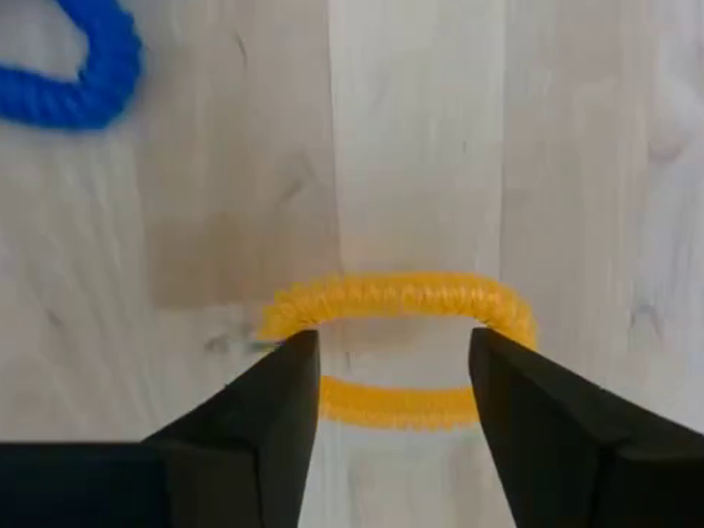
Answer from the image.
Input: How far is the orange-yellow keychain at (398, 348) from me, looking through this camera? No need to be exact. Spell it out.
Output: fourteen centimetres
Input: What distance is the counter at (638, 220) from the camera at? No need to be exact. Spell it out.
Output: fifteen centimetres
Input: How much further from the lens than the point at (267, 401) is the point at (346, 207)? No need to be exact. Spell it out.
Output: six centimetres
